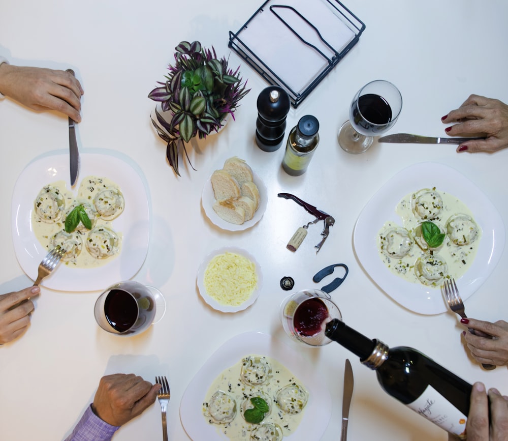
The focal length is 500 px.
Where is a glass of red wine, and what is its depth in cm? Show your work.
Position in the image: (370, 115)
Edges: (345, 150), (392, 84)
Size in the image = sqrt((392 - 345)**2 + (150 - 84)**2) = 81 px
Actual size ~ 14.4 cm
Distance = focal length * actual size / size in the image = 500 * 14.4 / 81 = 88.9 cm
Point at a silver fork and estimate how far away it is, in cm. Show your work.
Position in the image: (458, 306)
Edges: (445, 280), (489, 370)
Size in the image = sqrt((489 - 445)**2 + (370 - 280)**2) = 100 px
Actual size ~ 18.1 cm
Distance = focal length * actual size / size in the image = 500 * 18.1 / 100 = 90.5 cm
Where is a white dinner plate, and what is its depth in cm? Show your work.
Position in the image: (388, 212)
Edges: (362, 264), (491, 205)
Size in the image = sqrt((491 - 362)**2 + (264 - 205)**2) = 142 px
Actual size ~ 26.2 cm
Distance = focal length * actual size / size in the image = 500 * 26.2 / 142 = 92.3 cm
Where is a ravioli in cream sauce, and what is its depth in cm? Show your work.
Position in the image: (415, 247)
Edges: (383, 262), (472, 216)
Size in the image = sqrt((472 - 383)**2 + (262 - 216)**2) = 100 px
Actual size ~ 18.5 cm
Distance = focal length * actual size / size in the image = 500 * 18.5 / 100 = 92.5 cm
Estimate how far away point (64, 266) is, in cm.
90.7
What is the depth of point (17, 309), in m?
0.880
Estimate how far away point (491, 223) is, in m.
0.923
